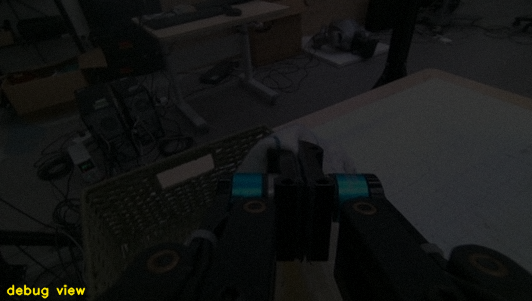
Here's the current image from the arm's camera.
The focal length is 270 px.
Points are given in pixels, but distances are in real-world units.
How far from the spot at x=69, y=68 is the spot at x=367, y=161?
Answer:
7.9 feet.
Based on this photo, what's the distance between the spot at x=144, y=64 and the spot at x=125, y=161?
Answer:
4.3 feet.
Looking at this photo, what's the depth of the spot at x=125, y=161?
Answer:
5.0 feet.
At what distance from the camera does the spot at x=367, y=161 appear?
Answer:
1.7 feet.
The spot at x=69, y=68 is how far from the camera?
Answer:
6.8 feet.
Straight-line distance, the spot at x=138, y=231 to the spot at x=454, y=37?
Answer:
11.3 feet.
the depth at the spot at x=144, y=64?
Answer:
8.2 feet.
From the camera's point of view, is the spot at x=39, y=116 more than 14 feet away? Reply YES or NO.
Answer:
NO.
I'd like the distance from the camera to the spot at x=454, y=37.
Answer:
9.1 feet.
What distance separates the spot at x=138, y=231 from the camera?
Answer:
1.3 feet.
